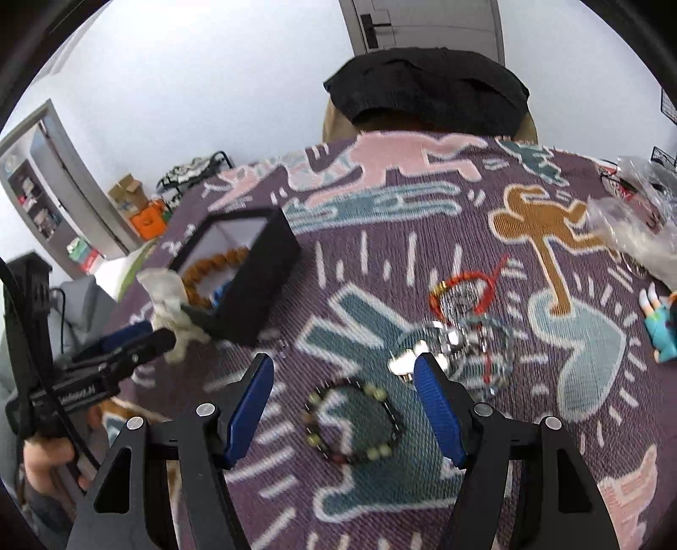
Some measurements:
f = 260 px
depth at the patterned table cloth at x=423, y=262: 222 millimetres
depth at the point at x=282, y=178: 384 millimetres
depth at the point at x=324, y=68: 1088 millimetres
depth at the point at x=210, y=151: 1534 millimetres
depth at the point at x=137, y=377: 216 millimetres
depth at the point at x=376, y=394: 164 millimetres
